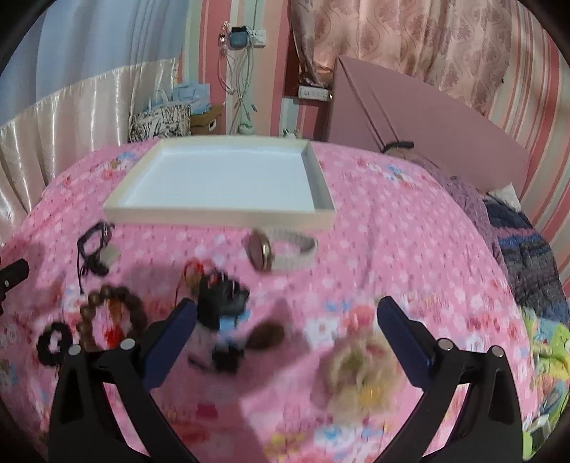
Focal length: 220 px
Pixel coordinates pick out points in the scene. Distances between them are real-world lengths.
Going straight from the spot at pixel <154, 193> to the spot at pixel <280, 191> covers 213 mm.
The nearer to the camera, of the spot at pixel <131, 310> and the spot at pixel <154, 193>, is the spot at pixel <131, 310>.
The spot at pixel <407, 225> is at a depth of 314 mm.
